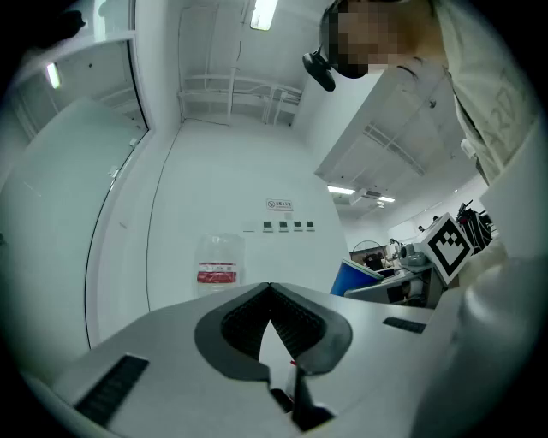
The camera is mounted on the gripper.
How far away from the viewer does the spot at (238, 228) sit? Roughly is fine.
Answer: 102 cm
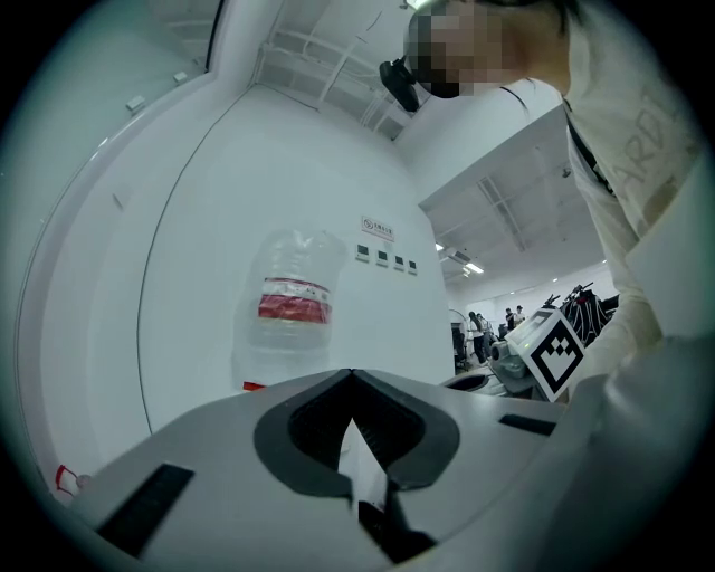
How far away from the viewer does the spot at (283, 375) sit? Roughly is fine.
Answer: 35 cm
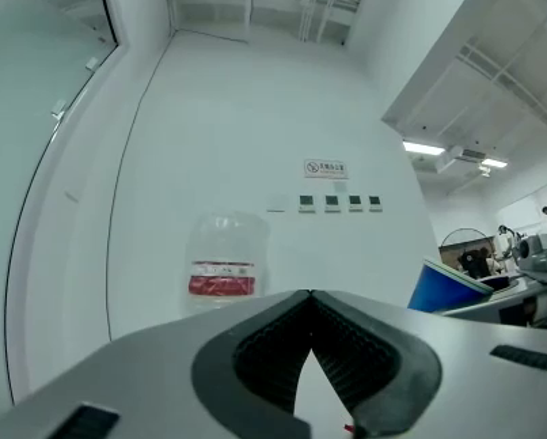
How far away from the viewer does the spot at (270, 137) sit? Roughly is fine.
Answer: 119 cm
